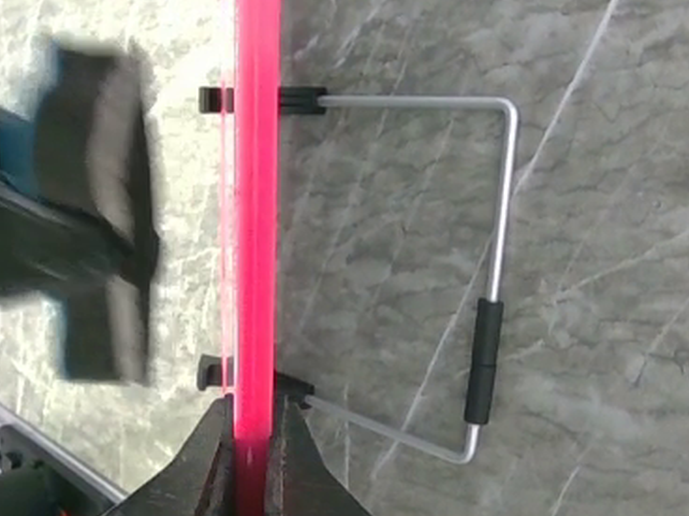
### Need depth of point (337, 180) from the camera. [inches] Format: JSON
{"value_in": 14.1}

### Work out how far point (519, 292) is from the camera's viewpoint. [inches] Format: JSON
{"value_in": 11.7}

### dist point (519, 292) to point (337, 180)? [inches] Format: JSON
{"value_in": 4.2}

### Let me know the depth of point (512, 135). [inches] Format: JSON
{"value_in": 11.6}

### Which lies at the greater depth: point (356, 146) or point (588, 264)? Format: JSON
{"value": "point (356, 146)"}

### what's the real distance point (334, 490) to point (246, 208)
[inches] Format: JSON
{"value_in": 1.7}

